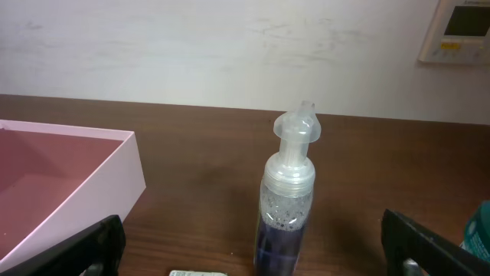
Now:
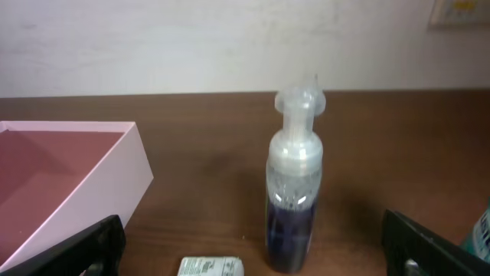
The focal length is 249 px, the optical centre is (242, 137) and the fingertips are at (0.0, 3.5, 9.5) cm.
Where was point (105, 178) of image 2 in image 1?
[101, 184]
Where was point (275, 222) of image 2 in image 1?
[265, 240]
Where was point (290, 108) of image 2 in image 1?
[288, 134]
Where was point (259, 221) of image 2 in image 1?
[248, 237]
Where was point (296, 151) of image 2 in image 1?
[290, 174]
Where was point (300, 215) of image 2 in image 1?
[290, 235]
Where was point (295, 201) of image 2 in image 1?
[286, 221]
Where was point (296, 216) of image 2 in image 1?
[286, 236]
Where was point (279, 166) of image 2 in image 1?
[273, 187]
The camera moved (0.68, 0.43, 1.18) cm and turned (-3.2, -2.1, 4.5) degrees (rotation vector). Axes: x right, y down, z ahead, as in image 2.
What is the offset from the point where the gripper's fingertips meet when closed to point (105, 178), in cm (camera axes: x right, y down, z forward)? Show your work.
Match in image 1: (101, 184)
Lens distortion: small
Without the rotation = (101, 184) rotated by (3.2, 2.1, -4.5) degrees = (118, 179)
Shift in x = 118 − 105 = 13 px
Pixels from centre = 118 − 242 = -124 px
Depth = (focal length × move right − pixels from centre × move ahead) ÷ shift = (249 × 0.68 − (-124) × 1.18) ÷ 13 = (169.32 − (-146.32)) ÷ 13 = 315.64 ÷ 13 = 24.3 cm
Right of the camera ≈ -13.6 cm
Down from the camera ≈ 4.0 cm
From the fingertips = (right, down, depth) − fingertips = (-13.6, 4.0, 24.3) − (0.0, 3.5, 9.5) = (-13.6, 0.5, 14.8) cm
Between the fingers? no
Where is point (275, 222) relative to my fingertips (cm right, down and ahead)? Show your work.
Match in image 1: (265, 240)
Lens distortion: small
Without the rotation = (265, 240) rotated by (3.2, 2.1, -4.5) degrees = (281, 222)
Shift in x = 281 − 275 = 6 px, too small to triangulate
Estimated depth ≈ 20.3 cm
Right of the camera = (x − centre x) × depth ÷ focal length = (275 − 242) × 20.3 ÷ 249 = 2.7 cm
Down from the camera = (y − centre y) × depth ÷ focal length = (222 − 137) × 20.3 ÷ 249 = 6.9 cm
From the fingertips = (right, down, depth) − fingertips = (2.7, 6.9, 20.3) − (0.0, 3.5, 9.5) = (2.7, 3.4, 10.8) cm
Between the fingers? no
